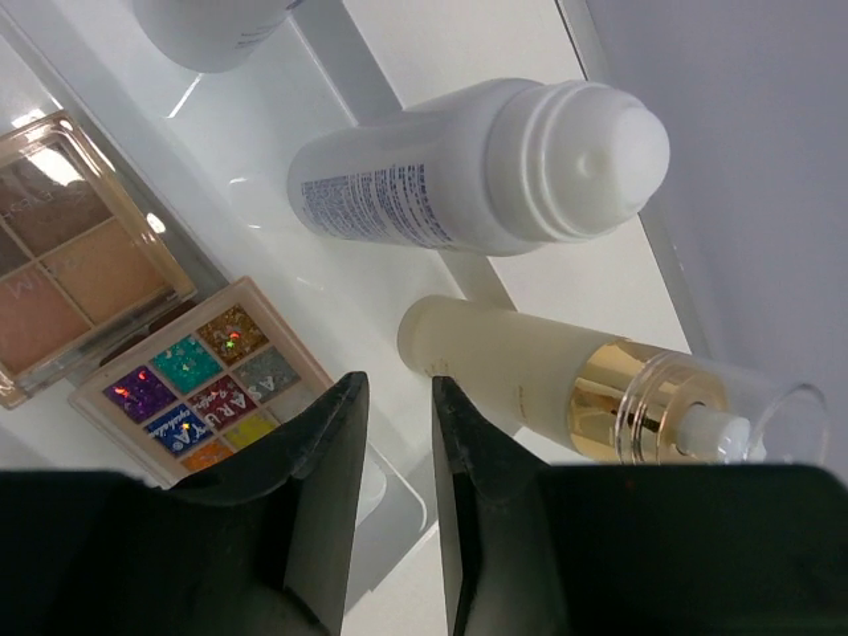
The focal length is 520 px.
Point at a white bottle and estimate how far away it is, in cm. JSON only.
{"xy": [477, 166], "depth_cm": 11.2}
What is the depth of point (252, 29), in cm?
14.7
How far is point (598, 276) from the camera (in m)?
0.327
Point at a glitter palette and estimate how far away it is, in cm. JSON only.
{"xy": [206, 391], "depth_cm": 18.1}
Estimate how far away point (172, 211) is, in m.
0.177
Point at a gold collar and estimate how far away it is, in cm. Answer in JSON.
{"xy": [599, 398], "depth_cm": 15.6}
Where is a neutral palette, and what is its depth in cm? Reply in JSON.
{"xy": [66, 265], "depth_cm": 16.1}
